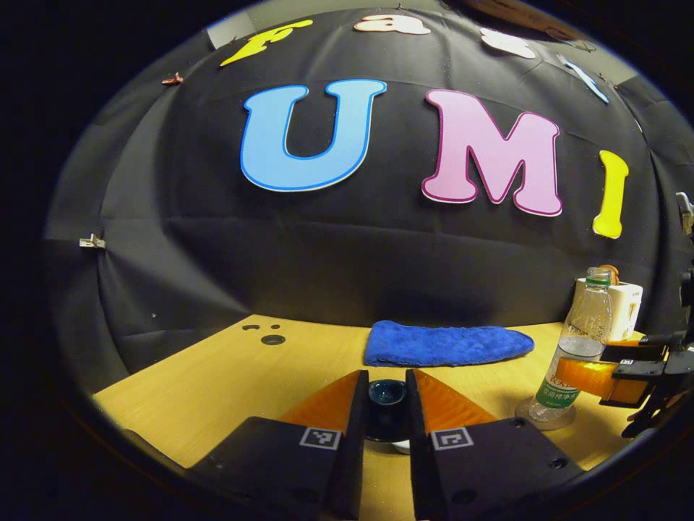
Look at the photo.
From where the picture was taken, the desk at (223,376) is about 29.6cm away.
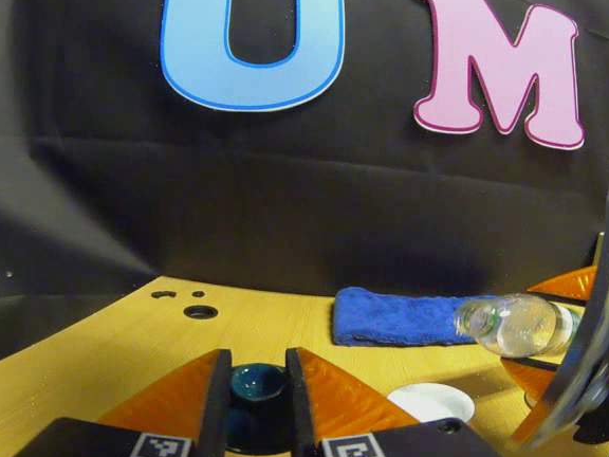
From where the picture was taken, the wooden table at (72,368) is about 28.0cm away.
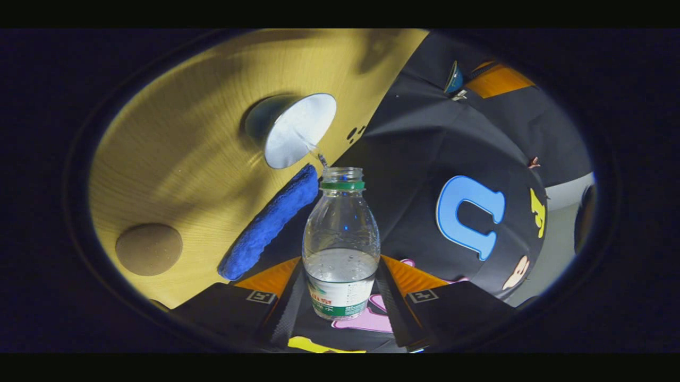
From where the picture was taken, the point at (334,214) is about 11.6cm away.
